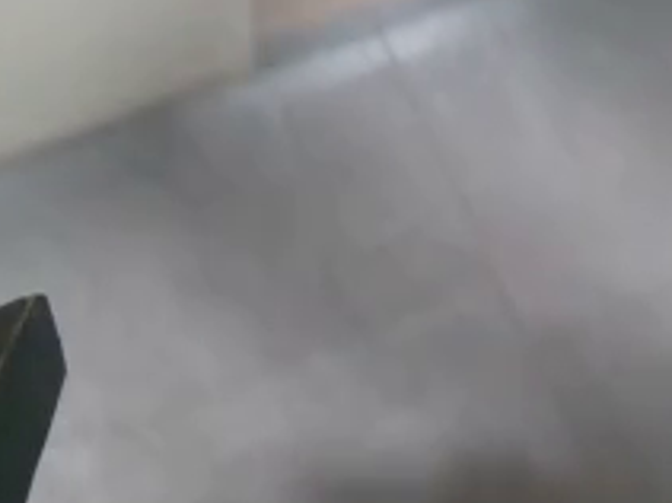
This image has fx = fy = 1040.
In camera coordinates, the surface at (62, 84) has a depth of 23.7in.
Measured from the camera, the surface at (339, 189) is 30.1in away.
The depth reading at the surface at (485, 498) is 27.7in.
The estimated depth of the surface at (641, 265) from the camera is 30.2in.
